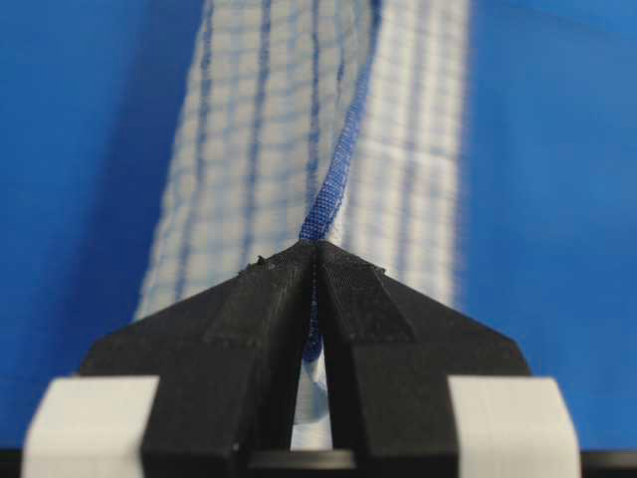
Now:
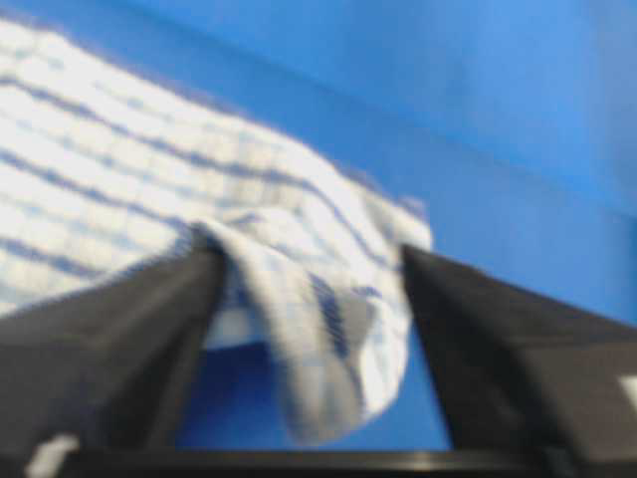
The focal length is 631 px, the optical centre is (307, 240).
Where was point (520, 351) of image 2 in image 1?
on the gripper
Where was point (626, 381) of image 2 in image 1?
moved
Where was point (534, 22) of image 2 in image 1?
out of view
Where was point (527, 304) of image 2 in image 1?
on the gripper
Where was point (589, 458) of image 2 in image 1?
on the gripper
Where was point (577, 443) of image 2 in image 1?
on the gripper
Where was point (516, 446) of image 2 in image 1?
on the gripper
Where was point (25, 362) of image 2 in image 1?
on the gripper
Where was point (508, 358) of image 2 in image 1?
on the gripper
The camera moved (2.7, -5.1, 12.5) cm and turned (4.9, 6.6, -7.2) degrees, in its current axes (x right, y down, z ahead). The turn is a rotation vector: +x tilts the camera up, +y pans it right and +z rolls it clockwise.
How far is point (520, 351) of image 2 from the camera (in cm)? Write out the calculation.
Same point in image 1: it moves with the camera, so can't triangulate
Estimated depth: about 9.1 cm
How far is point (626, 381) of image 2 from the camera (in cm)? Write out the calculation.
Same point in image 1: it moved, so can't triangulate
Estimated depth: about 8.7 cm
